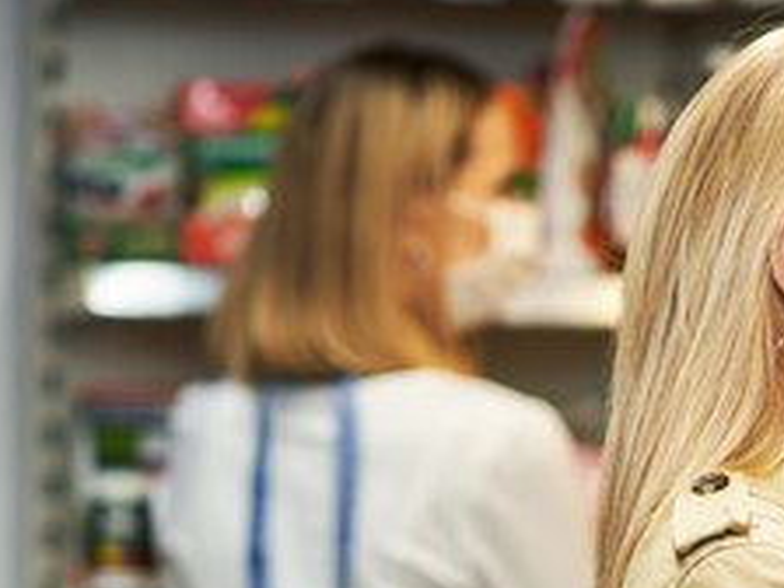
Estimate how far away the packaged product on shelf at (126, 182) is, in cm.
464.5
